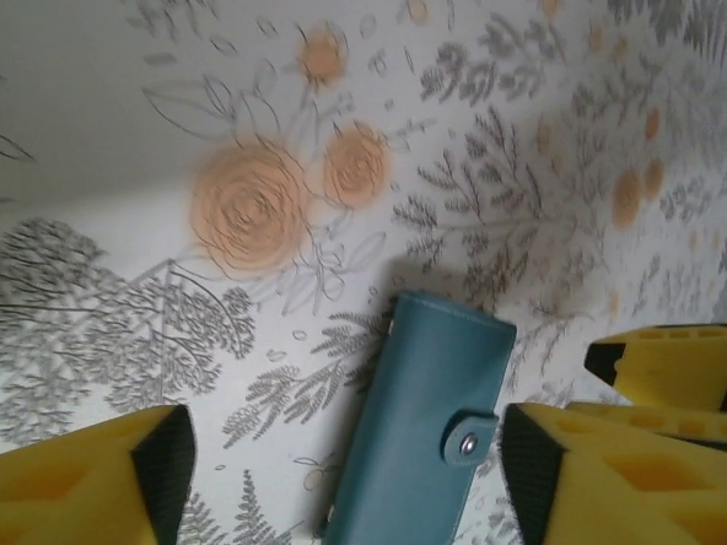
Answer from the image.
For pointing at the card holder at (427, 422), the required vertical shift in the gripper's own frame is down.
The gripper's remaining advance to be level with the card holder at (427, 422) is 6.4 cm.
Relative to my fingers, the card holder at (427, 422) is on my right.
